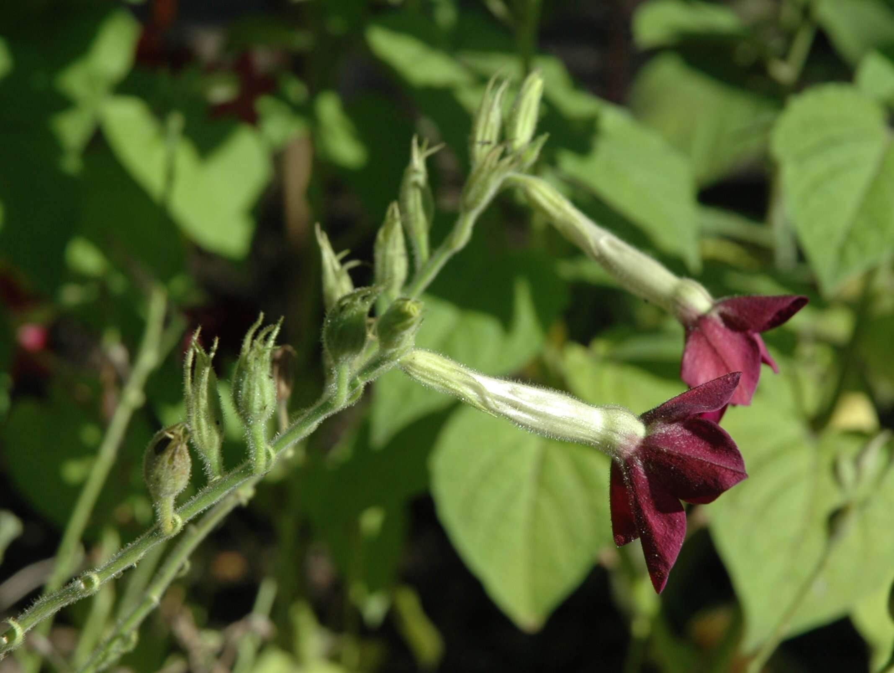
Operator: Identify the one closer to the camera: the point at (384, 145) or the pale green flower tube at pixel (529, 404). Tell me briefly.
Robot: The nearer one is the pale green flower tube at pixel (529, 404).
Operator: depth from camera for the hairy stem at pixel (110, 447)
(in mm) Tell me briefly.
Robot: The depth is 335 mm.
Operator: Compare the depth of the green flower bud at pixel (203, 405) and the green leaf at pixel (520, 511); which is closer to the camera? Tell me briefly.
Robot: It looks like the green flower bud is nearer.
